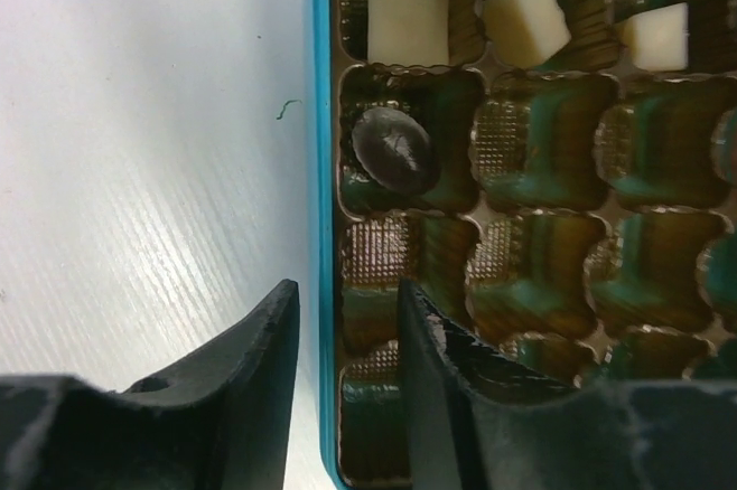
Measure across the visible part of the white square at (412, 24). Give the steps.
True size ≈ 2.6 cm
Edge pixels: (369, 23), (447, 25)
Size in the image = √((447 − 369)² + (25 − 23)²) = 78 px
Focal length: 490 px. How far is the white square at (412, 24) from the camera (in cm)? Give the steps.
Distance from the camera = focal length × true size ÷ size in the image = 490 × 2.6 ÷ 78 = 16.3 cm
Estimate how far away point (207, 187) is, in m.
0.179
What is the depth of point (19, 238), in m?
0.173
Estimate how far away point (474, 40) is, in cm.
15.3
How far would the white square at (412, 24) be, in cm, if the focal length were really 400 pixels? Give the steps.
Distance from the camera = focal length × true size ÷ size in the image = 400 × 2.6 ÷ 78 = 13.3 cm
